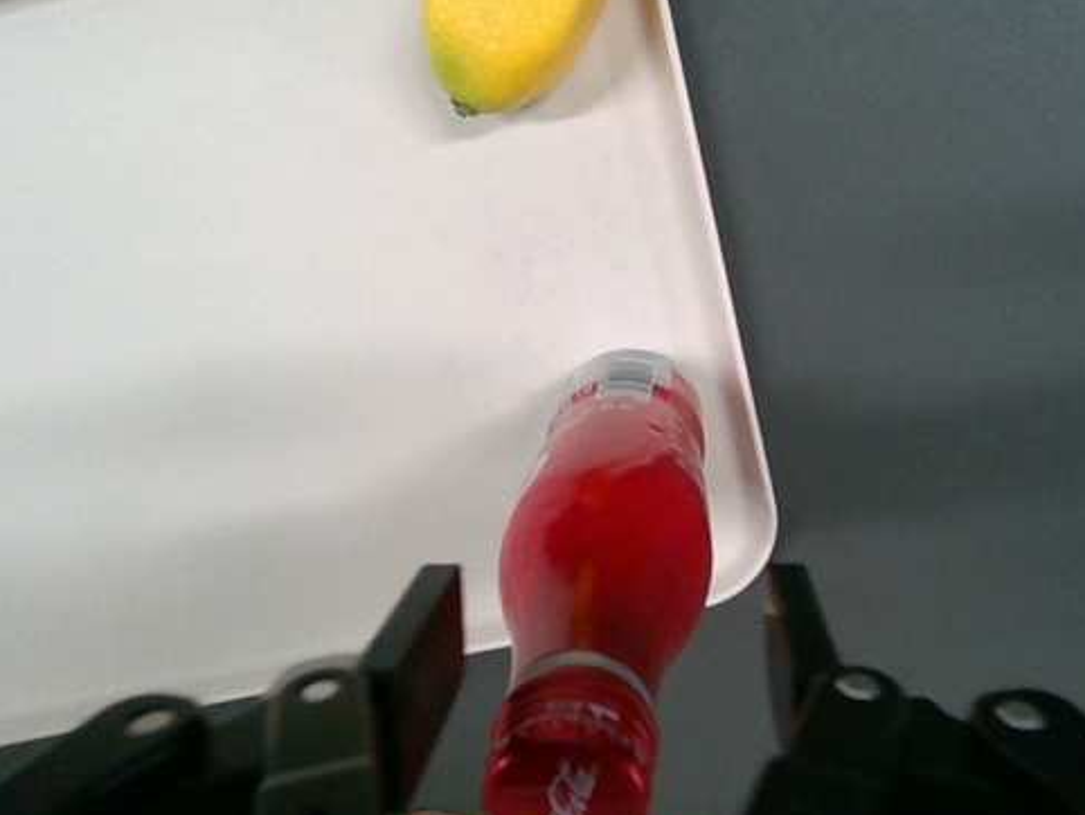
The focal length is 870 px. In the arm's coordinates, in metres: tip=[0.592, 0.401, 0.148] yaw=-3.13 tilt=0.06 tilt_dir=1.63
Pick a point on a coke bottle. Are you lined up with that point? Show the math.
Coke bottle: at (602, 554)
Where the gripper would land: (611, 527)
Error right in the image ~ -0.001 m
Error up in the image ~ -0.004 m
Image right, in the arm's axes = (cos(yaw), sin(yaw)) = (cos(-3.13), sin(-3.13)) = (-1.000, -0.012)
Image up, in the arm's axes = (-sin(yaw), cos(yaw)) = (0.012, -1.000)
Move = error right * image right + error up * image up = -0.001 * (-1.000, -0.012) + (-0.004) * (0.012, -1.000) = (0.001, 0.004) m
Target = tip + move = (0.592, 0.401) + (0.001, 0.004) = (0.593, 0.405) m
Distance to move = sqrt(0.001**2 + 0.004**2) = 0.004 m
Lined up (within 0.02 m)? 0.004 < 0.02, so yes
